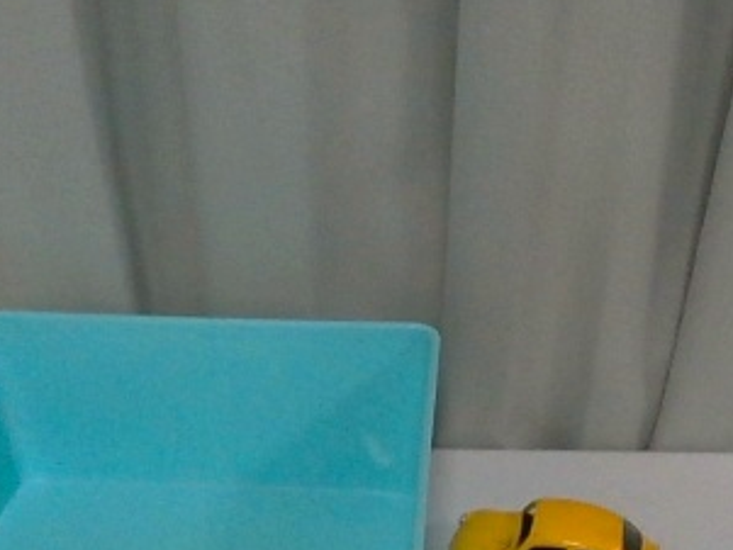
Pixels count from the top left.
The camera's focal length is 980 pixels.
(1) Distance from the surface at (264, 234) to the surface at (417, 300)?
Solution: approx. 9.0cm
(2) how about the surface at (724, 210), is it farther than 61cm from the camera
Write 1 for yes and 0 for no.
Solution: 0
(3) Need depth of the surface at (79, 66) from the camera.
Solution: approx. 46.8cm
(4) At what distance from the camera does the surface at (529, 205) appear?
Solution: approx. 49.0cm
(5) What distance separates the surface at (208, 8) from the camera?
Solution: approx. 45.8cm
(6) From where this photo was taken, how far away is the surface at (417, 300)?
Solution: approx. 53.1cm
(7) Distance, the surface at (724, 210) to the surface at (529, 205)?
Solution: approx. 9.7cm
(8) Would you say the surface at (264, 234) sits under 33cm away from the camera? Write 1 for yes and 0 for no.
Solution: 0
